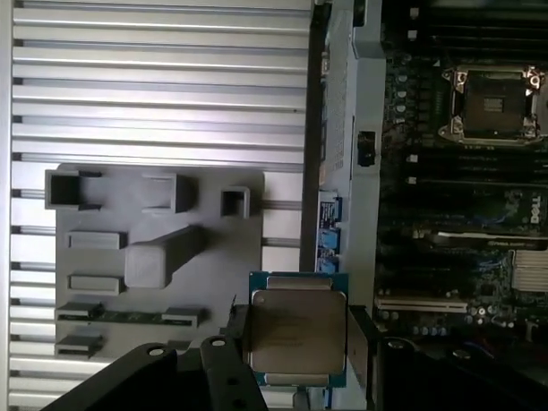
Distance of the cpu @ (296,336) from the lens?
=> around 15.7 cm
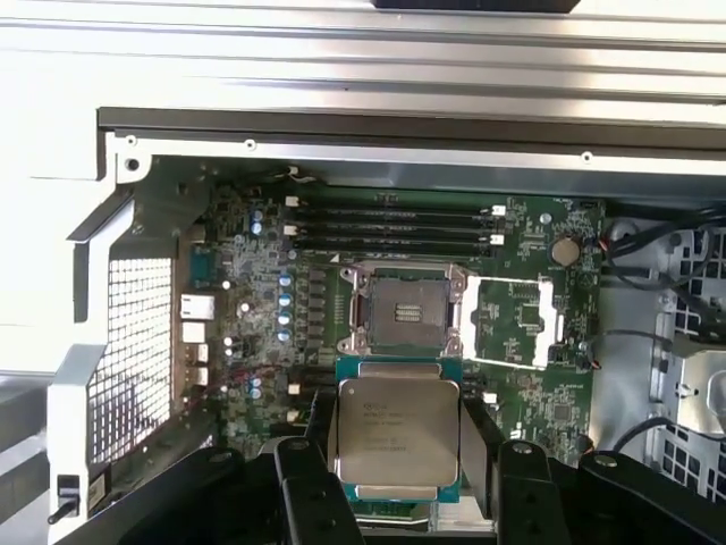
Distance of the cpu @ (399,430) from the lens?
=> around 15.8 cm
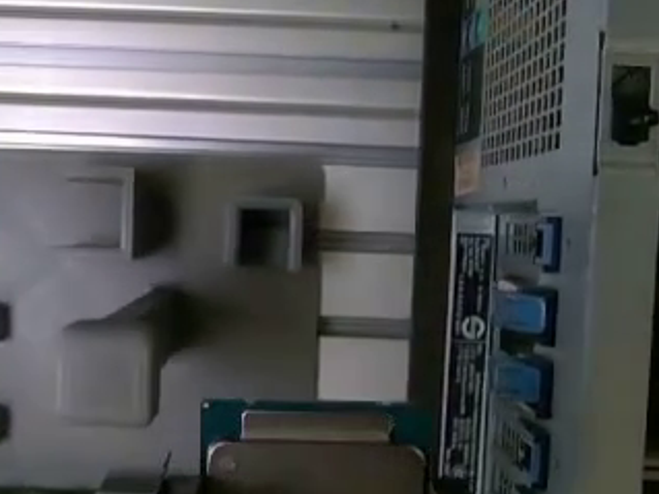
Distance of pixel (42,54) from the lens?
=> around 36.7 cm
